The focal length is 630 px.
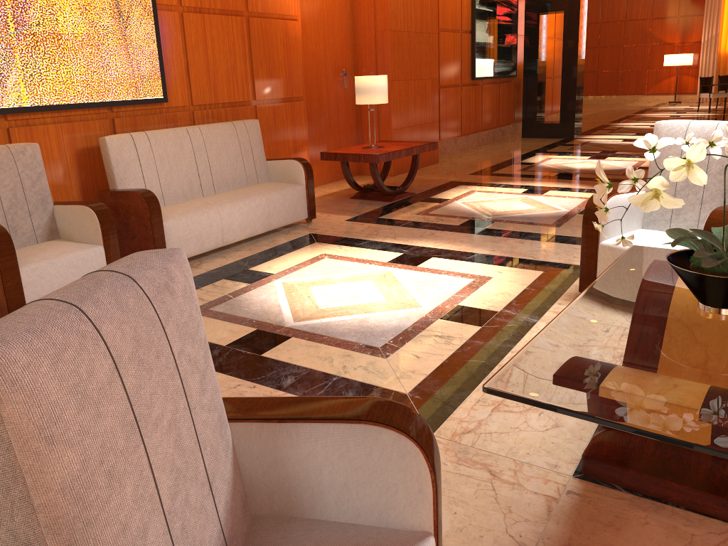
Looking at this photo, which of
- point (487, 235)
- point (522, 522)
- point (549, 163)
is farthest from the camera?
point (549, 163)

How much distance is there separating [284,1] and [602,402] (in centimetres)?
565

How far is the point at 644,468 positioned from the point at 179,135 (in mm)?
4082

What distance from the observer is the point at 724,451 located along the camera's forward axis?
131cm

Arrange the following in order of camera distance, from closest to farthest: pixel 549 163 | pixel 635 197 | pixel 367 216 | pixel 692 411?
pixel 692 411, pixel 635 197, pixel 367 216, pixel 549 163

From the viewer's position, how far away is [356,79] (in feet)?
20.8

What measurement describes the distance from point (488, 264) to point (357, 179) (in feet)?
13.1

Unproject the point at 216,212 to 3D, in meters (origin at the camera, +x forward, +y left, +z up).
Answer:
(4.71, 1.10, 0.27)

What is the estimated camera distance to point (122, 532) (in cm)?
93

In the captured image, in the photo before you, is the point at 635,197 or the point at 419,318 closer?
the point at 635,197

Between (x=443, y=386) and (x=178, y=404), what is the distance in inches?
67.3

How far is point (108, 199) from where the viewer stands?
4.39 meters

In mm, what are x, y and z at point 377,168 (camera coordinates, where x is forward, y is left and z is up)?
(6319, -132, 799)

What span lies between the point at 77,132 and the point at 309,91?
3275 millimetres

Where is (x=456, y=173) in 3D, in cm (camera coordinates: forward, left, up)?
(820, -121, 97)

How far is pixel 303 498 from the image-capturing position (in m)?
1.34

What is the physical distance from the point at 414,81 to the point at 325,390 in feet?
20.9

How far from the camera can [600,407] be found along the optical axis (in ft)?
4.91

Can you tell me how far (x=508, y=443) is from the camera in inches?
87.6

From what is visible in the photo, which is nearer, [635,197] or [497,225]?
[635,197]

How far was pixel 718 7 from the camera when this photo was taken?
63.5ft

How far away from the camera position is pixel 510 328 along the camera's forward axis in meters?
3.20

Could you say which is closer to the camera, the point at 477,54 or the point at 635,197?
the point at 635,197
